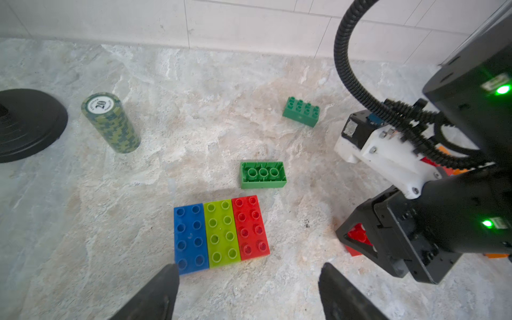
Prompt: Suppose I mirror this picture across its horizontal axis. Would the cylinder near (102, 107) then appear on the left or right?
Response: Left

Prompt: Is more or less of the cylinder near (102, 107) found on the photo's right half than on its left half?
Response: Less

